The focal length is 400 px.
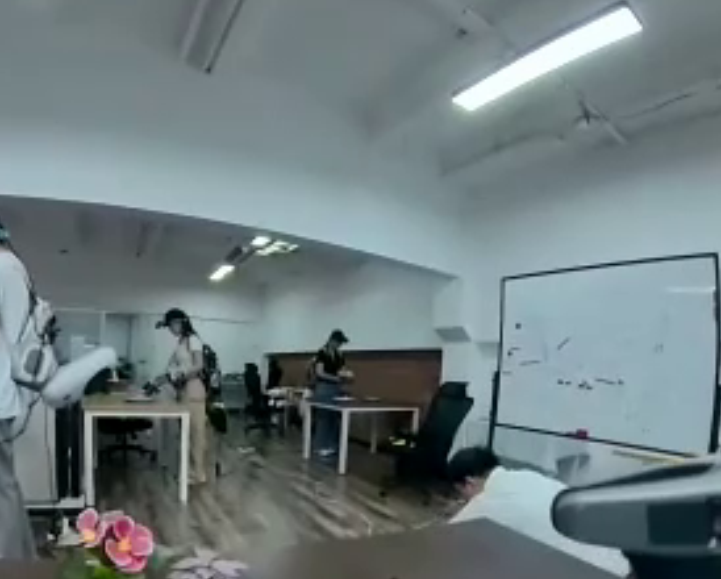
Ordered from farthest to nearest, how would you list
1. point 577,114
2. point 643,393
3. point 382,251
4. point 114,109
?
point 382,251
point 577,114
point 114,109
point 643,393

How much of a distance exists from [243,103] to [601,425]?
3142 mm

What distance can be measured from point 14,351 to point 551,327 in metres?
2.541

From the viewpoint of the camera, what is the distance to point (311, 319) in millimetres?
5323

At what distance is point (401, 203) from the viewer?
3704mm

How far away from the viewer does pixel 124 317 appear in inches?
178.93

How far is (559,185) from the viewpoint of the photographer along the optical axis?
339.2 cm

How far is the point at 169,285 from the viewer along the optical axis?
497.8 cm

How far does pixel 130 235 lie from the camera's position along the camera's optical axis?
478.4 cm

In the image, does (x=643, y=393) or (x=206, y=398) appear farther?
(x=206, y=398)

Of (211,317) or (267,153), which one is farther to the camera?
(211,317)

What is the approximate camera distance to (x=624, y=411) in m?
1.721

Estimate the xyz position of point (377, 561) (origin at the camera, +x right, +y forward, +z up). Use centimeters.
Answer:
(4.5, 56.0, -44.2)

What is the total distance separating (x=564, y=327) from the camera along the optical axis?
207.4 cm

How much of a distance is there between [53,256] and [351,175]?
12.421ft

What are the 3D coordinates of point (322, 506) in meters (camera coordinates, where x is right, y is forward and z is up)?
(-0.244, 2.679, -1.621)

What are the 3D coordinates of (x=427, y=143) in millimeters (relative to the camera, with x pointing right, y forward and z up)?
(655, 3938, 1404)

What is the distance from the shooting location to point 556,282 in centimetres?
216.3

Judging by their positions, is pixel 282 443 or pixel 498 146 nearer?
pixel 498 146

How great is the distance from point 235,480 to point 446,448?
188.4cm

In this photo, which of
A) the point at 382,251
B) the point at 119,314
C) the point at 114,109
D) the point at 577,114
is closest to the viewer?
the point at 114,109

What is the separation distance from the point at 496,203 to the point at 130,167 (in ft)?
10.296

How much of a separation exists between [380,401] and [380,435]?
0.402m
